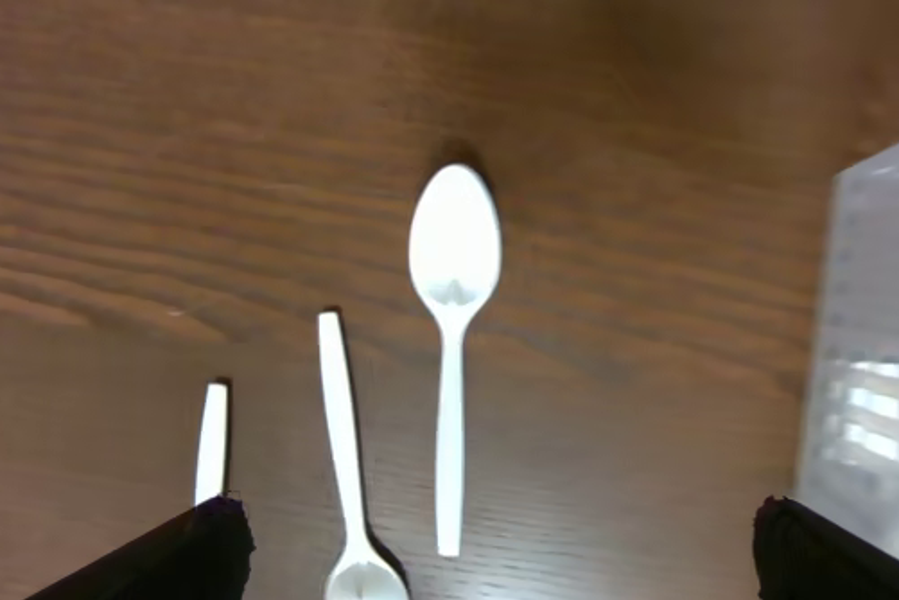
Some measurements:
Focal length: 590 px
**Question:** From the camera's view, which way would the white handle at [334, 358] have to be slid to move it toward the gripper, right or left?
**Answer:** Right.

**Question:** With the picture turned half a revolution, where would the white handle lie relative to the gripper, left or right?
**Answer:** Right.

